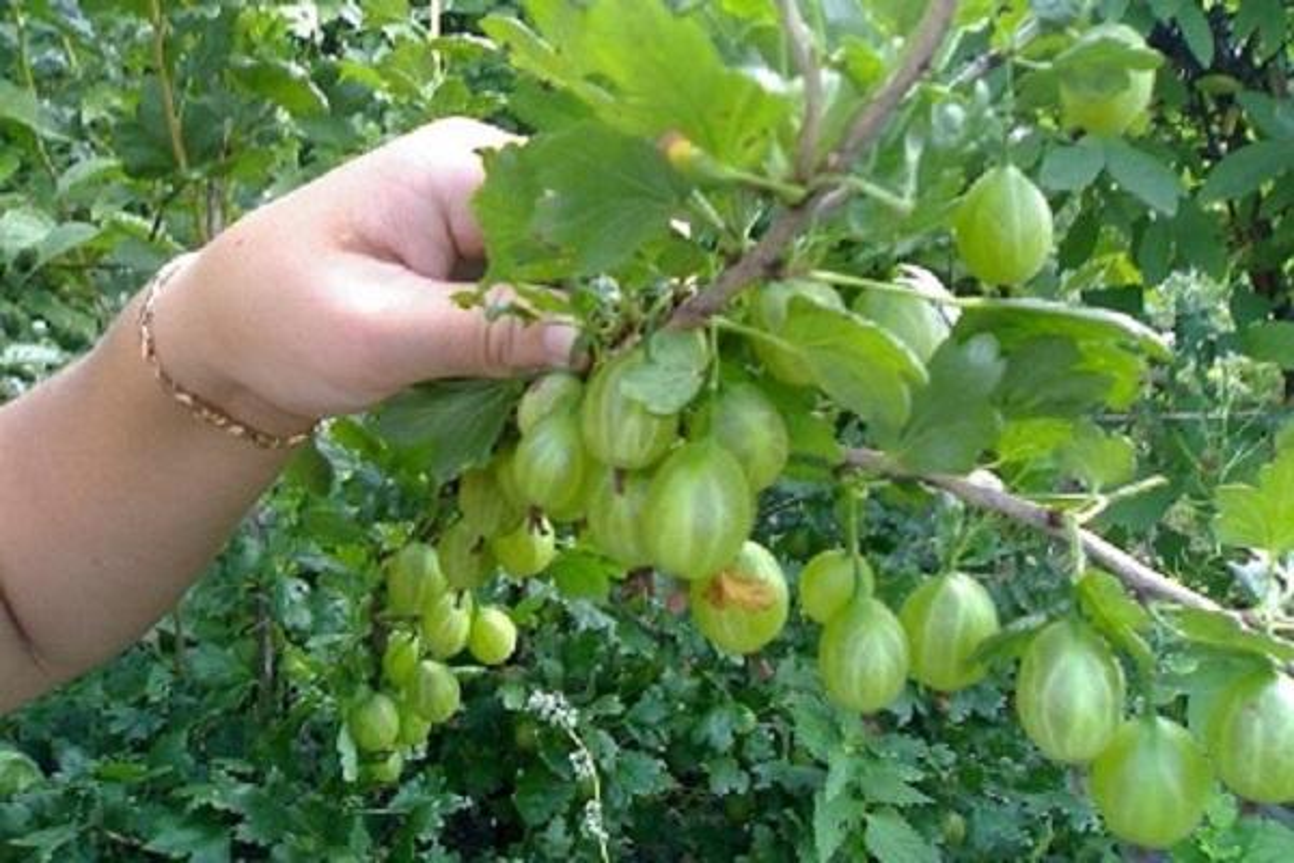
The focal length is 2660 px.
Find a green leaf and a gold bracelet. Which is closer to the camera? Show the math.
Green leaf: pixel (1057, 324), depth ~ 52.2 cm
Gold bracelet: pixel (193, 398), depth ~ 66.7 cm
Compare the depths: 52.2 < 66.7
Closer: green leaf
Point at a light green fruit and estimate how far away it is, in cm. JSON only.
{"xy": [1070, 693], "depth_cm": 51.9}
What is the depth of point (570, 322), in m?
0.55
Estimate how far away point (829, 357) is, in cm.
49.1
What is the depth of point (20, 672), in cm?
76.3
